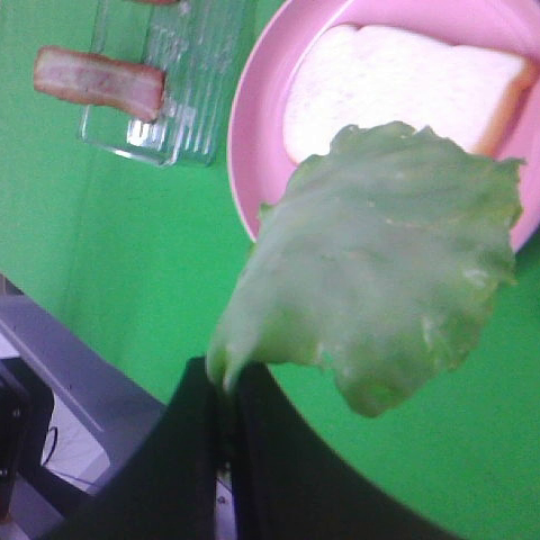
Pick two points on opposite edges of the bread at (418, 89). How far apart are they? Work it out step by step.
Physical size ≈ 14.3 cm
Opposite edges: (288, 95), (531, 85)
Size in pixels = √((531 - 288)² + (95 - 85)²) = 243 px
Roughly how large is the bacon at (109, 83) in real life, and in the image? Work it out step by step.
Physical size ≈ 11.3 cm
Opposite edges: (34, 64), (162, 97)
Size in pixels = √((162 - 34)² + (97 - 64)²) = 132 px
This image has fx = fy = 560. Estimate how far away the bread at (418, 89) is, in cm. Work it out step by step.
Distance = focal length · physical size / size in pixels = 560 · 14.3 / 243 = 33.0 cm
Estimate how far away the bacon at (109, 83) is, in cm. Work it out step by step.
Distance = focal length · physical size / size in pixels = 560 · 11.3 / 132 = 47.9 cm
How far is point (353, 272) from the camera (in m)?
0.11
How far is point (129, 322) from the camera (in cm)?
52.5
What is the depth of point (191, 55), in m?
0.47
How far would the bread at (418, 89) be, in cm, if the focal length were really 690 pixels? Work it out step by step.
Distance = focal length · physical size / size in pixels = 690 · 14.3 / 243 = 40.6 cm
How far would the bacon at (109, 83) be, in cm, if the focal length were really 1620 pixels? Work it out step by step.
Distance = focal length · physical size / size in pixels = 1620 · 11.3 / 132 = 138.7 cm
